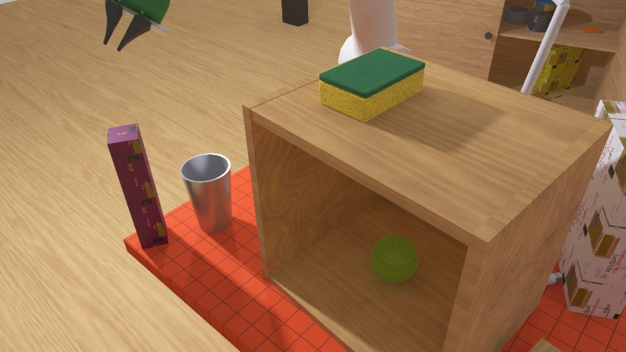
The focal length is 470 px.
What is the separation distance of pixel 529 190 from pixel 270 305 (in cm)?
36.9

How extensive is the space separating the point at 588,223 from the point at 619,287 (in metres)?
0.080

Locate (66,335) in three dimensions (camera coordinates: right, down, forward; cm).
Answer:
(-72.4, 46.8, 137.2)

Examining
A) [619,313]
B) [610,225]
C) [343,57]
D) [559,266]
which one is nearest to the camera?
[610,225]

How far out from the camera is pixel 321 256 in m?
0.663

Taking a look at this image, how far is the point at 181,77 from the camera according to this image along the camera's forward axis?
280.3cm

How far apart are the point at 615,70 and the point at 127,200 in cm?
165.3

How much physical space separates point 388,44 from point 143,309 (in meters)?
1.095

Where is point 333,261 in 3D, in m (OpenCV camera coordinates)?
(0.029, 0.120, 0.656)

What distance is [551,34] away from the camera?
0.540 metres

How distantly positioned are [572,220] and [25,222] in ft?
6.145

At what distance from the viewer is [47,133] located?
2.307 meters

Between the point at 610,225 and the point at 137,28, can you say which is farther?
the point at 137,28

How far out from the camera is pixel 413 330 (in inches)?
22.17

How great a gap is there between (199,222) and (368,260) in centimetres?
26.4

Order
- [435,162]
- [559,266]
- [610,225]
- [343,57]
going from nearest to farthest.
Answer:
1. [435,162]
2. [610,225]
3. [559,266]
4. [343,57]

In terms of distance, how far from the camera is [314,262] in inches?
25.79

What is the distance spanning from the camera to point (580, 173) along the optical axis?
1.434ft

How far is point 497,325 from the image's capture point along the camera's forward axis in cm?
47.3

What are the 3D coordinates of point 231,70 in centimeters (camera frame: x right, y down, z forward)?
(-49.8, -64.3, 286.2)

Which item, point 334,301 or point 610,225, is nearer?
point 610,225

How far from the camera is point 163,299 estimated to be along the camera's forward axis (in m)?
1.469
